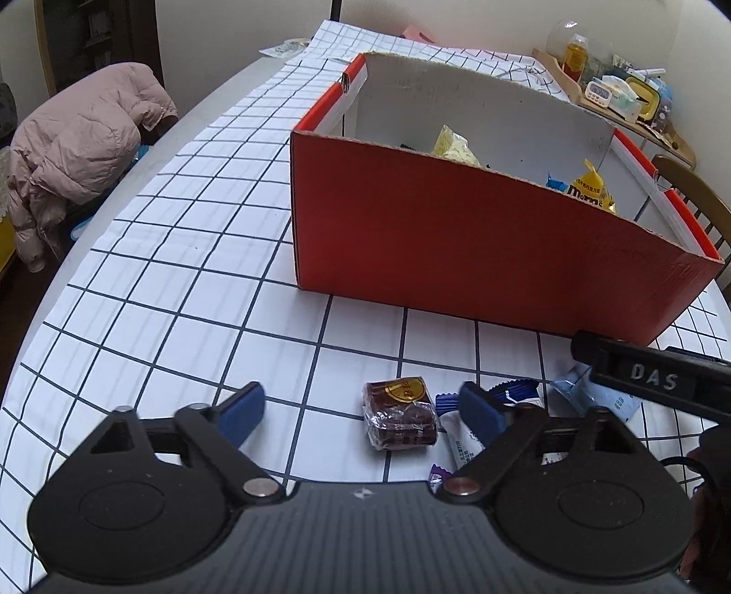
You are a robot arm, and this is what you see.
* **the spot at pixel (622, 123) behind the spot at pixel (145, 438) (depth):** 0.575 m
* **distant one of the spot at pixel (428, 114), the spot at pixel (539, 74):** The spot at pixel (539, 74)
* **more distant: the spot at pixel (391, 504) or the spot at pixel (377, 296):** The spot at pixel (377, 296)
